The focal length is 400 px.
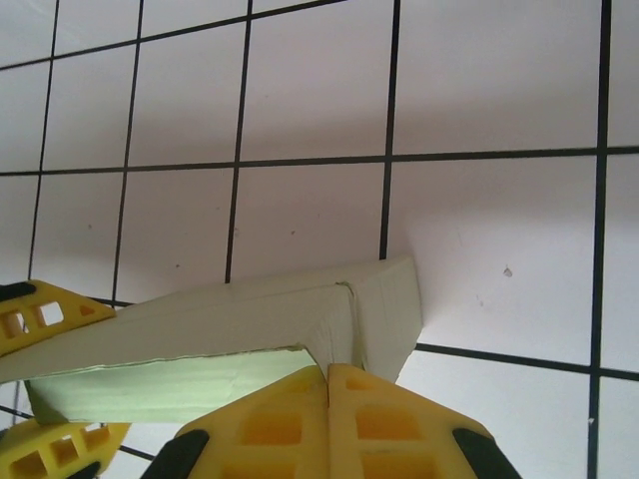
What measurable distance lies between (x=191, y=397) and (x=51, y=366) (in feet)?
0.156

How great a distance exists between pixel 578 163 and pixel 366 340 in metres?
0.141

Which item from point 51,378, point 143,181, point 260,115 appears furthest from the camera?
point 143,181

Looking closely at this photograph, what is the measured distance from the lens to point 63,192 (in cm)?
32.0

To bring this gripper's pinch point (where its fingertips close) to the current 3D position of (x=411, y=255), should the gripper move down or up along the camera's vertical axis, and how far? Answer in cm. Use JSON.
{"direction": "up", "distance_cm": 2.8}

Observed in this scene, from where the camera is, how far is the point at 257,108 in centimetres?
25.4

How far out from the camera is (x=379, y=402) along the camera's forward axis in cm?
7.2

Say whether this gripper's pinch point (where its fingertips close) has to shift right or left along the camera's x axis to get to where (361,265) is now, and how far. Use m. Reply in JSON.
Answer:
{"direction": "right", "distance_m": 0.020}

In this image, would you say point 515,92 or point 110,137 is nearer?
point 515,92

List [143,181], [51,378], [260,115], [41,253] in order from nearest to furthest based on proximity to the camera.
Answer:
[51,378] → [260,115] → [143,181] → [41,253]

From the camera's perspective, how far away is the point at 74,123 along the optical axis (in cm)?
32.2

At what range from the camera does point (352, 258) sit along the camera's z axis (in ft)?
0.730

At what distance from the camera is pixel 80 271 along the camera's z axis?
0.306 m

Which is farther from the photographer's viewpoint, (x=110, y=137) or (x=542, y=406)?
(x=110, y=137)

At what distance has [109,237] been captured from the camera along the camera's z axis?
297 millimetres

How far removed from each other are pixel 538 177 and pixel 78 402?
22.5 centimetres

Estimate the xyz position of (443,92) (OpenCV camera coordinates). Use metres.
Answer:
(0.067, -0.081, 0.210)

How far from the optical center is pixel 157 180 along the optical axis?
0.927ft

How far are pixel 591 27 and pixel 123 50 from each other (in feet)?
1.021

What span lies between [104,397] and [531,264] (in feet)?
0.633

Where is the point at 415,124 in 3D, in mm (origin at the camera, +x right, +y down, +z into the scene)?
(53, -65, 214)

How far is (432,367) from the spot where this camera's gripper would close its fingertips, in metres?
0.126

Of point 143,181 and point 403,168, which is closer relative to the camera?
point 403,168

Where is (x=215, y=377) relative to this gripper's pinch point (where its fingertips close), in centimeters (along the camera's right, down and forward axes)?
(-3.3, 0.5, 2.4)

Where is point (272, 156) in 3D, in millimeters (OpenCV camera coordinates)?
(-30, -55, 247)

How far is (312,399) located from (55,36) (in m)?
0.409

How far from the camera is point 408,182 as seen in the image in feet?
0.701
